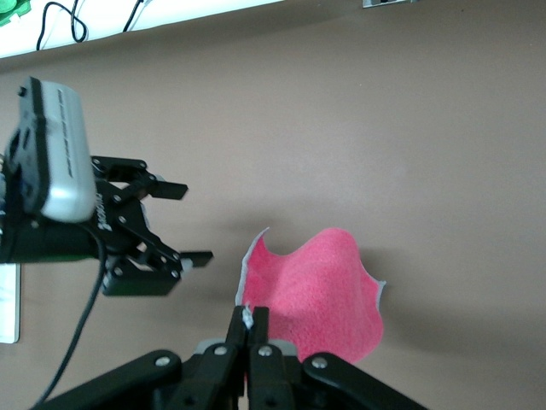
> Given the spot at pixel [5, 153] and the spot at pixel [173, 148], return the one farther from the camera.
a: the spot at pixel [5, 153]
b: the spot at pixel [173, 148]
b
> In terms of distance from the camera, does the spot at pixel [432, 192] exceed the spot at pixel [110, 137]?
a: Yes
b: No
b
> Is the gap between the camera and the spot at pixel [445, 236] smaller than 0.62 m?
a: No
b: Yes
b
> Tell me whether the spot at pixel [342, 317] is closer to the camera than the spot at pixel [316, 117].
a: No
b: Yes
b
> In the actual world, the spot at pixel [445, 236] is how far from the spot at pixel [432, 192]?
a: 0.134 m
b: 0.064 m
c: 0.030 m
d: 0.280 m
b
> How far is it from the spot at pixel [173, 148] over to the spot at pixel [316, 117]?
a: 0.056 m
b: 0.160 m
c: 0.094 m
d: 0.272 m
d
